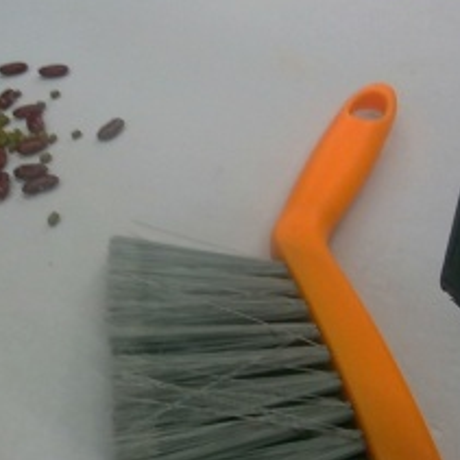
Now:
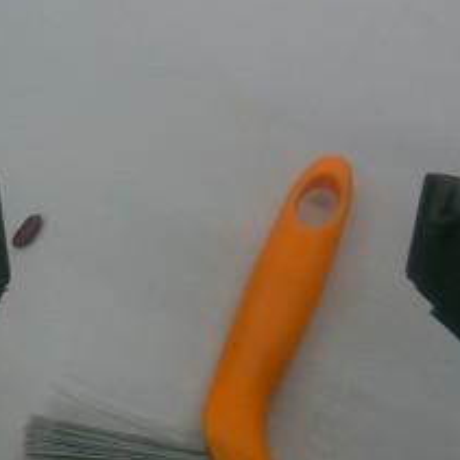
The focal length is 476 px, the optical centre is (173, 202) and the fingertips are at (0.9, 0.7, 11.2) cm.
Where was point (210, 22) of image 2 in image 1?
[269, 13]
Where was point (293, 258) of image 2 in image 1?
[349, 136]
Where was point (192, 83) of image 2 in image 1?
[254, 48]
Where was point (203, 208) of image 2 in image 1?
[265, 121]
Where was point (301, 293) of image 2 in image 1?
[358, 159]
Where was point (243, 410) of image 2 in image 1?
[309, 226]
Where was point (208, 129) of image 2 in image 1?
[268, 74]
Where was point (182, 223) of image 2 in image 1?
[245, 130]
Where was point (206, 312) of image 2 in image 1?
[268, 186]
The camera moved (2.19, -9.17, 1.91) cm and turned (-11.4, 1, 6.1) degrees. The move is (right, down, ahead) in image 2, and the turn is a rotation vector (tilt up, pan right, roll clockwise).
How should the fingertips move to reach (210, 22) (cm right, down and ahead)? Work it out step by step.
Same point in image 1: (269, 13)
Lens distortion: small
Corrected for the turn = (269, 13) rotated by (11.4, -1, -6.1) degrees = (242, -117)
Shift in y = -117 − 22 = -139 px
Pixels from centre = -117 − 202 = -319 px
Depth = (focal length × move down − pixels from centre × move ahead) ÷ shift = (476 × (-9.17) − (-319) × 1.91) ÷ (-139) = (-4364.92 − (-609.29)) ÷ (-139) = -3755.63 ÷ (-139) = 27.0 cm
Right of the camera = (x − centre x) × depth ÷ focal length = (210 − 173) × 27.0 ÷ 476 = 2.1 cm
Down from the camera = (y − centre y) × depth ÷ focal length = (22 − 202) × 27.0 ÷ 476 = -10.2 cm
Offset = (right, down, depth) − fingertips = (2.1, -10.2, 27.0) − (0.9, 0.7, 11.2) = (1.2, -10.9, 15.8) cm
Between the fingers? no
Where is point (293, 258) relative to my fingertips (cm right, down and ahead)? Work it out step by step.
Same point in image 1: (349, 136)
Lens distortion: small
Corrected for the turn = (349, 136) rotated by (11.4, -1, -6.1) degrees = (335, 17)
Shift in y = 17 − 258 = -241 px
Pixels from centre = 17 − 202 = -185 px
Depth = (focal length × move down − pixels from centre × move ahead) ÷ shift = (476 × (-9.17) − (-185) × 1.91) ÷ (-241) = (-4364.92 − (-353.35)) ÷ (-241) = -4011.57 ÷ (-241) = 16.6 cm
Right of the camera = (x − centre x) × depth ÷ focal length = (293 − 173) × 16.6 ÷ 476 = 4.2 cm
Down from the camera = (y − centre y) × depth ÷ focal length = (258 − 202) × 16.6 ÷ 476 = 2.0 cm
Offset = (right, down, depth) − fingertips = (4.2, 2.0, 16.6) − (0.9, 0.7, 11.2) = (3.3, 1.3, 5.4) cm
Between the fingers? no
